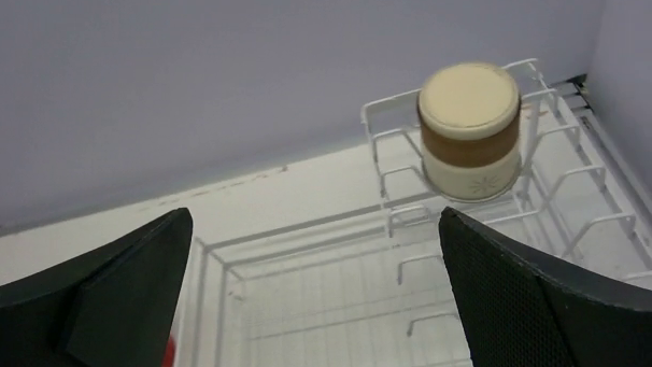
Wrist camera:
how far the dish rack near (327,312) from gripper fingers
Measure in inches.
16.9

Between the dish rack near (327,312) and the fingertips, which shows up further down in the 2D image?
the dish rack near (327,312)

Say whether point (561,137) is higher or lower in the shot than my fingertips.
higher

